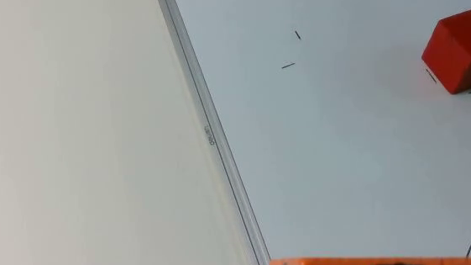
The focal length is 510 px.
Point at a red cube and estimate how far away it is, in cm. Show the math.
Position in the image: (447, 51)
Endpoints: (446, 18), (446, 88)
Apparent size = 88 - 18 = 70 px
Real size ≈ 6.4 cm
Distance = focal length * real size / apparent size = 510 * 6.4 / 70 = 46.6 cm
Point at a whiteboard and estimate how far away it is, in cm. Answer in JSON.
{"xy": [350, 146], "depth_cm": 46.1}
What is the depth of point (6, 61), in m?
0.553
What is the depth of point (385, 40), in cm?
52.1
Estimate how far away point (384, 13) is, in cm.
54.0
